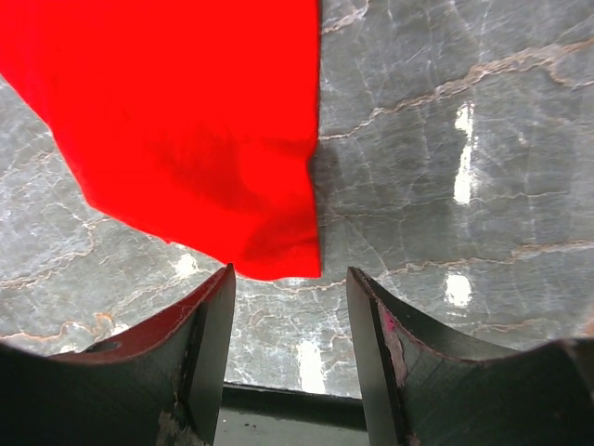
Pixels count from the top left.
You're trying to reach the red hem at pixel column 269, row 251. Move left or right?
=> left
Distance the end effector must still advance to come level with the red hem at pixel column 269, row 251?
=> 0.022 m
